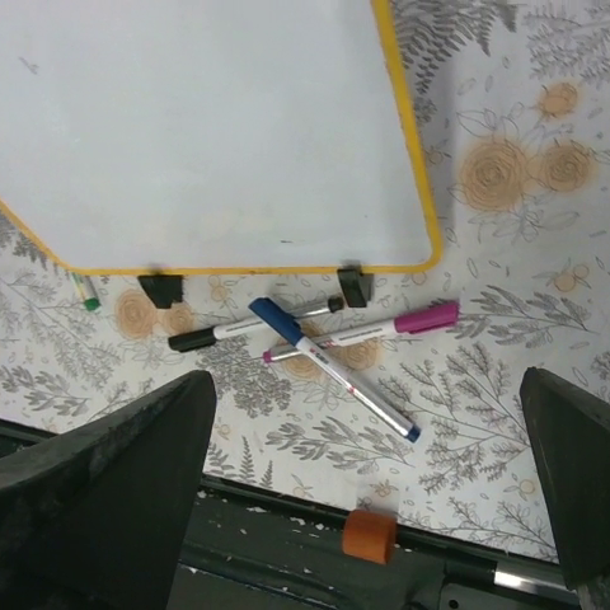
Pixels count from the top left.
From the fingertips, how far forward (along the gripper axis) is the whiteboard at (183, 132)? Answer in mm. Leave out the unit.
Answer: 173
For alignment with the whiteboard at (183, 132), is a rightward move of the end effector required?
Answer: Nope
